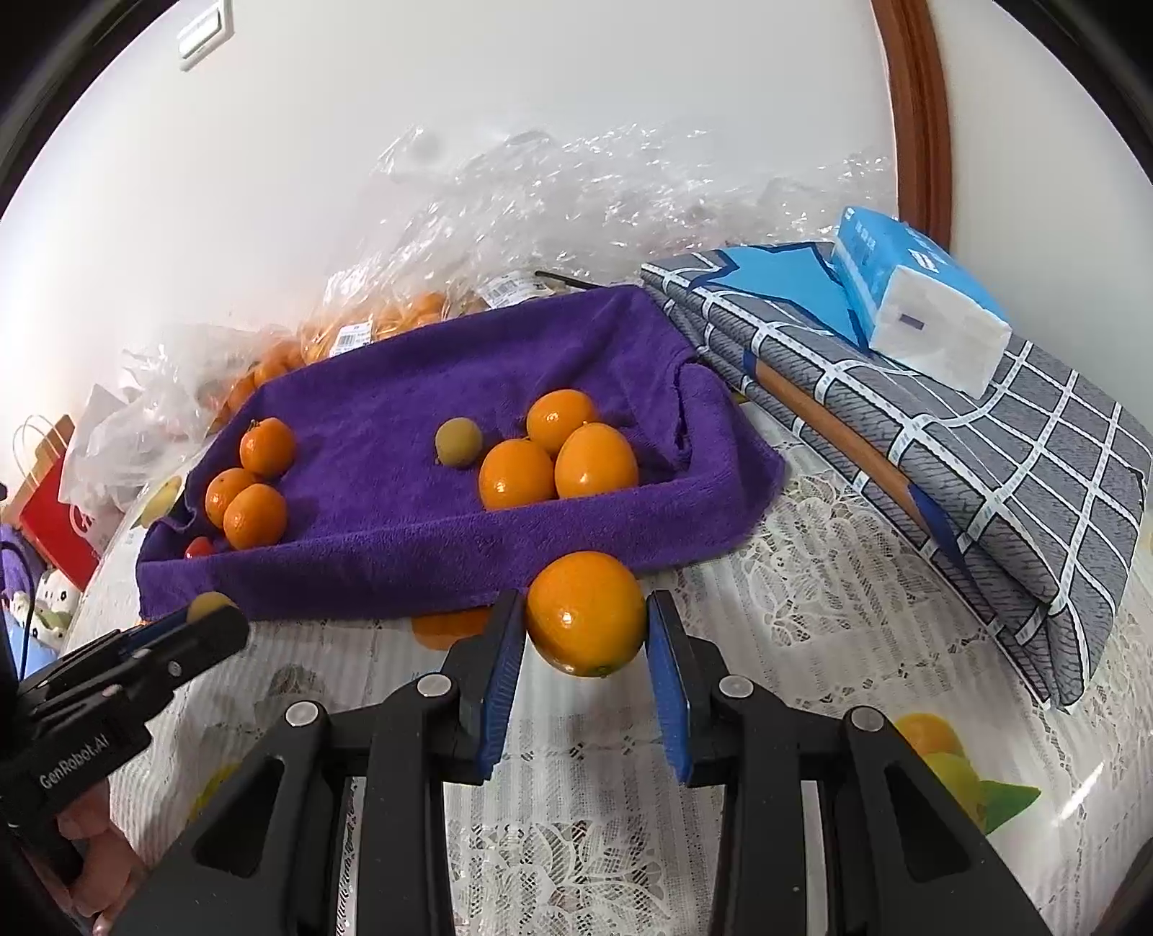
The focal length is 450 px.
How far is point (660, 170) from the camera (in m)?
0.343
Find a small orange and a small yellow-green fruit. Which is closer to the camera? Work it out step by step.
Small orange: pixel (514, 469), depth ≈ 17.1 cm
Small yellow-green fruit: pixel (458, 440), depth ≈ 21.0 cm
Depths: 17.1 < 21.0
Answer: small orange
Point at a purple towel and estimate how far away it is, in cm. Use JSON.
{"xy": [390, 531], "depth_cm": 14.6}
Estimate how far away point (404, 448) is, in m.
0.243
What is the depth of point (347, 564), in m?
0.148
